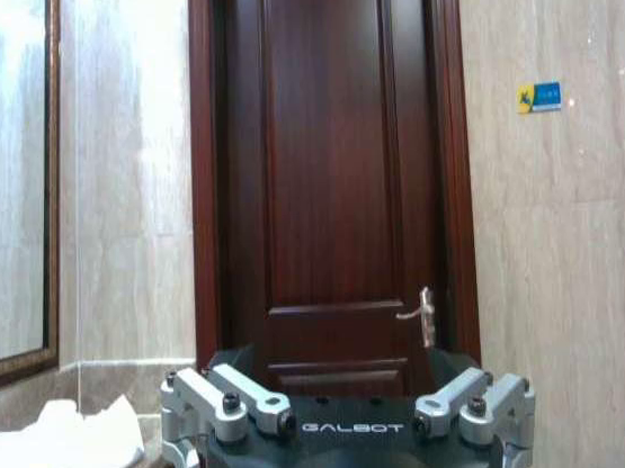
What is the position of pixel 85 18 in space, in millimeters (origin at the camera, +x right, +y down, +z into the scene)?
(-738, -525, 1212)

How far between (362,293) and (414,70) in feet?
1.840

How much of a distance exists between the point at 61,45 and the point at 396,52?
3.501 feet

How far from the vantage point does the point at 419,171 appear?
1.158m

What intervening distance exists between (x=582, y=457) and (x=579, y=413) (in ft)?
0.295

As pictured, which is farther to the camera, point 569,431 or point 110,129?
point 110,129

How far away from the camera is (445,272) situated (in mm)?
1083

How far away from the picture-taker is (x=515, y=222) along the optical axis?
1.034 meters

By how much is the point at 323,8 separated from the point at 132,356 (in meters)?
1.030

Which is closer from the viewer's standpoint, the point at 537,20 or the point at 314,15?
the point at 537,20

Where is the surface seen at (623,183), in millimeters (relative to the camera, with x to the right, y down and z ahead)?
(873, -105, 1009)

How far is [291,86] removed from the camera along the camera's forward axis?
4.015 feet

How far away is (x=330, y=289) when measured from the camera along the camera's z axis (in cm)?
118.0

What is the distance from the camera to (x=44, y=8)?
1077 mm

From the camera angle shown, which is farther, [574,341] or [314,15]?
[314,15]

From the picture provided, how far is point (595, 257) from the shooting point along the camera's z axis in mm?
1008

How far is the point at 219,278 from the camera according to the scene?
1.113 m

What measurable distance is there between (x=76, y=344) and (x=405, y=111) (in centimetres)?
115.8

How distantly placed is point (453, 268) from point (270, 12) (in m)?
0.857

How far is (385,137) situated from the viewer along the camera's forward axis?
1.179 m

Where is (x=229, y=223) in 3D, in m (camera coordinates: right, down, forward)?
(-0.271, -0.026, 1.206)
